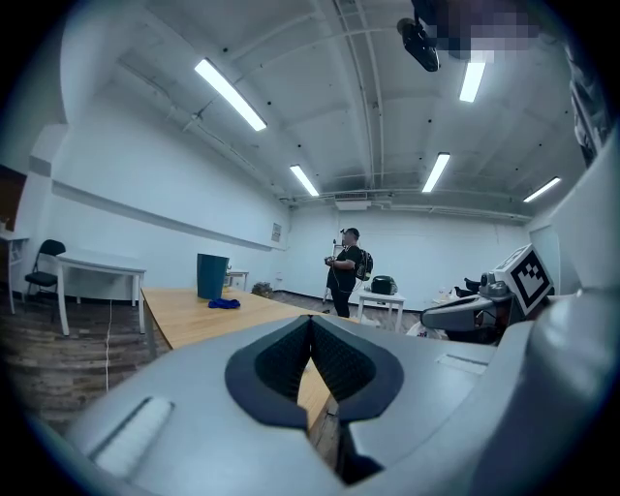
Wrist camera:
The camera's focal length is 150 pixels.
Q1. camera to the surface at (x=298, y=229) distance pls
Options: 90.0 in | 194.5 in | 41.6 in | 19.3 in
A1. 194.5 in

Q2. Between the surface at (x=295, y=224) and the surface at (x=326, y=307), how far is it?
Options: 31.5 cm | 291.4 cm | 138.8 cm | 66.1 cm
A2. 291.4 cm

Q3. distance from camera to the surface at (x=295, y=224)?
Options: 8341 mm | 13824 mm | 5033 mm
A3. 5033 mm

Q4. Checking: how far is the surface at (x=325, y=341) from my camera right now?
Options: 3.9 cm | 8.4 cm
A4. 8.4 cm

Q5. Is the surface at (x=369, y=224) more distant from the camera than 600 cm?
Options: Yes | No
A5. No

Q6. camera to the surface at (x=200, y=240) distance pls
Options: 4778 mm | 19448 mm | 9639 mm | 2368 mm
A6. 2368 mm

